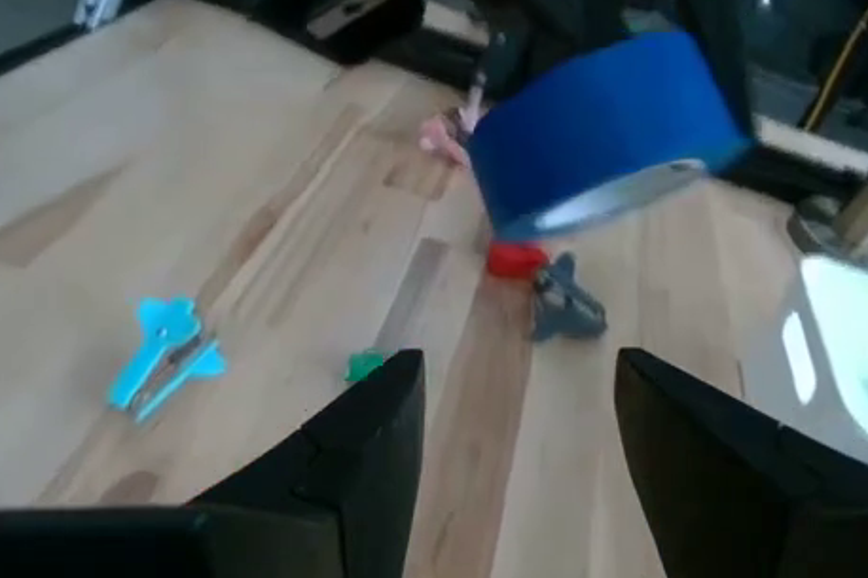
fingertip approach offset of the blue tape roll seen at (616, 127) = 2.6 cm
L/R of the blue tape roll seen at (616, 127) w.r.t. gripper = Right
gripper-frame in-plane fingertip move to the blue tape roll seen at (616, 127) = Right by 1.8 cm, then up by 4.0 cm
